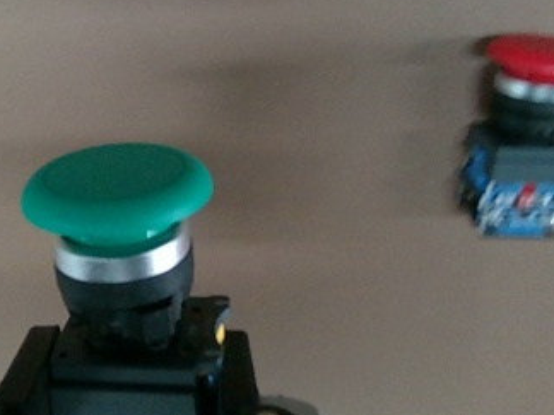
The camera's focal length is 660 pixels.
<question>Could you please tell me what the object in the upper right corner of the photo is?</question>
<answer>It is a push button with a red mushroom-shaped cap.</answer>
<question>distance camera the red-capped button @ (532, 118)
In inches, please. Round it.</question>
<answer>Maybe 10 inches.</answer>
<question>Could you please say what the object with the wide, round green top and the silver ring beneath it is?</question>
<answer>It is a push button with a mushroom-shaped head.</answer>
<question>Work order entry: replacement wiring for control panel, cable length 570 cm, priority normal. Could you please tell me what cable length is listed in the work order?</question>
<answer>570 cm</answer>
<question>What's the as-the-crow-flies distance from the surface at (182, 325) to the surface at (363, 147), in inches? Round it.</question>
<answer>It comes to 7 inches.</answer>
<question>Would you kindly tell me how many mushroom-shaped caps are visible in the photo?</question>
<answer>There are two mushroom-shaped caps visible.</answer>
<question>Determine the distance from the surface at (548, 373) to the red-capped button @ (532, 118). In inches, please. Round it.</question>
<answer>~6 inches</answer>
